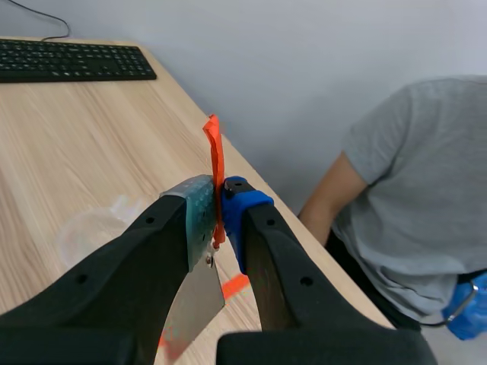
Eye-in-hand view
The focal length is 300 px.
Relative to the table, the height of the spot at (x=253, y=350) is 352 mm.
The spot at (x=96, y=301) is 328 mm above the table.
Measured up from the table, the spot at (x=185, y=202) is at 315 mm.
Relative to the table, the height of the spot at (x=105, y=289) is 327 mm.
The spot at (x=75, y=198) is 0 mm above the table.
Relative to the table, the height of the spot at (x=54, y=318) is 330 mm.
